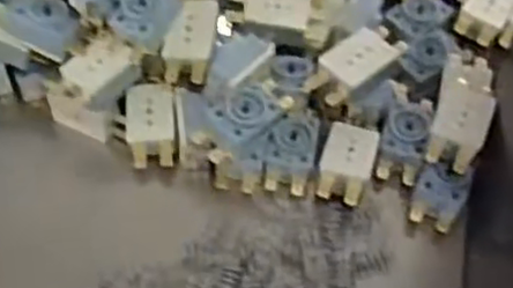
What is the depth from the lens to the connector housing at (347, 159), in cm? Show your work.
Edges: (365, 128), (344, 204)
Real size across the view ≈ 4.3 cm
Size in pixels = √((365 - 344)² + (204 - 128)²) = 79 px
Focal length ≈ 760 px
Depth = focal length · real size / size in pixels = 760 · 4.3 / 79 = 41.4 cm
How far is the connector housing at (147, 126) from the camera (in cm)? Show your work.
Edges: (143, 83), (146, 167)
Real size across the view ≈ 4.8 cm
Size in pixels = √((146 - 143)² + (167 - 83)²) = 84 px
Depth = focal length · real size / size in pixels = 760 · 4.8 / 84 = 43.4 cm
